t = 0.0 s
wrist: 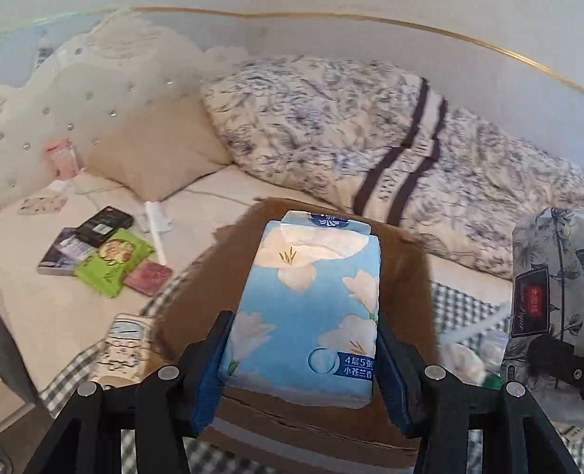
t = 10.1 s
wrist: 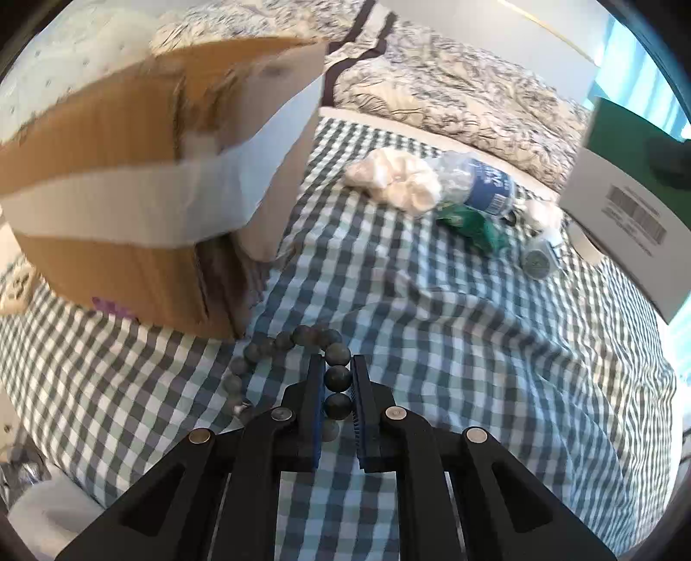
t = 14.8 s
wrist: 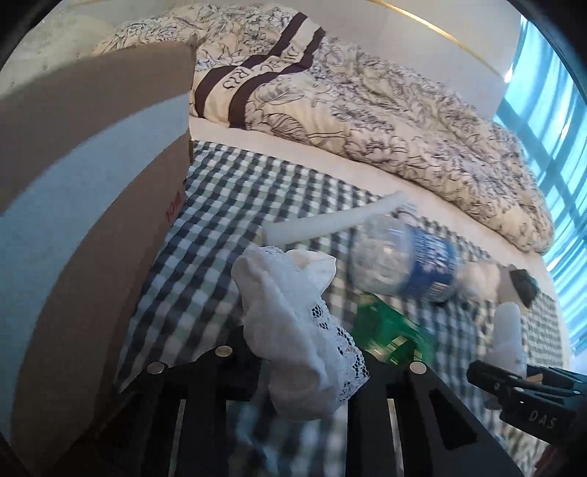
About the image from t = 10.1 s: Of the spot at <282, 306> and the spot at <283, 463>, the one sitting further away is the spot at <282, 306>.
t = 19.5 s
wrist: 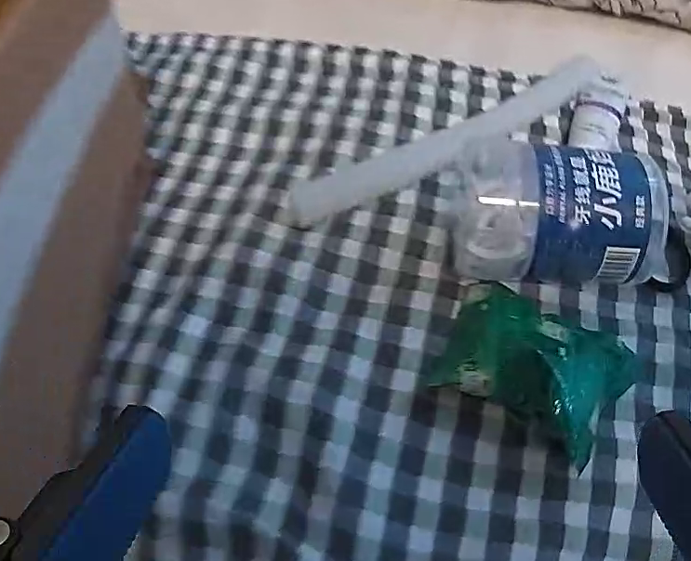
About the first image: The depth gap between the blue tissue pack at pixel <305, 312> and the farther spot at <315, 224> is 3 centimeters.
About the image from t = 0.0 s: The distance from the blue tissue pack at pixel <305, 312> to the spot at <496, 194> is 83 centimeters.
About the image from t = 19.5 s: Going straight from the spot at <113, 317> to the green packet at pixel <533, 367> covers 18 centimeters.
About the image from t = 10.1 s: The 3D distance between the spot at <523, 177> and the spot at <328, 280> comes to 48 centimeters.
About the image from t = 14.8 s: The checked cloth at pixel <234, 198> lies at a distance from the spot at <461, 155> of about 47 centimeters.
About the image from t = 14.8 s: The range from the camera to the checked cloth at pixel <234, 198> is 22 centimeters.
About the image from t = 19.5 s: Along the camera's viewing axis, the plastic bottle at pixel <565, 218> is 21 centimeters out.
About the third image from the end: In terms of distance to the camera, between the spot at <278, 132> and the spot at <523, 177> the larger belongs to the spot at <523, 177>.
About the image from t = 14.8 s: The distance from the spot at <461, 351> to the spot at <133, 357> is 27 centimeters.
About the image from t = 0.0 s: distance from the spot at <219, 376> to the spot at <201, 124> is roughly 86 centimeters
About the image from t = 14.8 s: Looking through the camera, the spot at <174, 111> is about 11 centimeters away.
